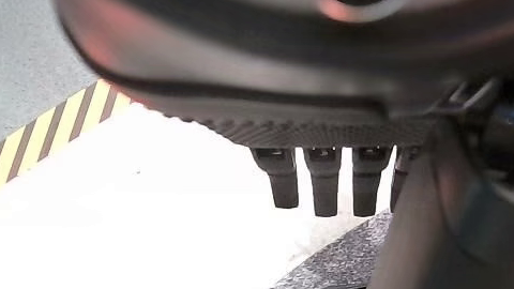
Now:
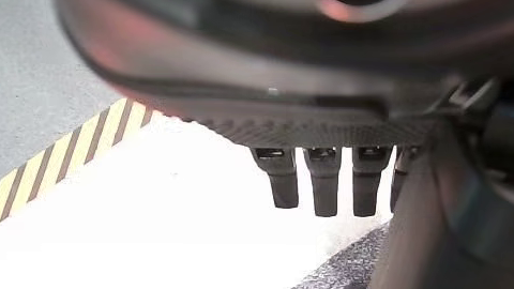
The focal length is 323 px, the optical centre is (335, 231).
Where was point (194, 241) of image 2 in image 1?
[159, 243]
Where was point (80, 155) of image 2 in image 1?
[34, 151]
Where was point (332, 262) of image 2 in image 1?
[307, 265]
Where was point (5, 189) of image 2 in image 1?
out of view
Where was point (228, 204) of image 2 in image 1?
[196, 204]
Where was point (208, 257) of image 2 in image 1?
[175, 260]
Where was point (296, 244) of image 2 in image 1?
[269, 246]
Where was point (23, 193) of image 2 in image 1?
out of view
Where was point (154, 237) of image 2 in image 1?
[116, 239]
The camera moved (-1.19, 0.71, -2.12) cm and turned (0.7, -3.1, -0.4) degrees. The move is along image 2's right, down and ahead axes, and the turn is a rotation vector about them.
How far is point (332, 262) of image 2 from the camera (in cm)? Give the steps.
In image 1: (307, 265)
Lens distortion: small
With the camera's turn undone = (307, 265) rotated by (-0.7, 3.1, 0.4) degrees = (324, 269)
Shift in x = 324 − 332 = -8 px, too small to triangulate
Depth by eye ≈ 53.0 cm
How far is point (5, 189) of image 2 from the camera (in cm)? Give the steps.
In image 1: out of view, so can't triangulate
Depth by eye ≈ 60.5 cm
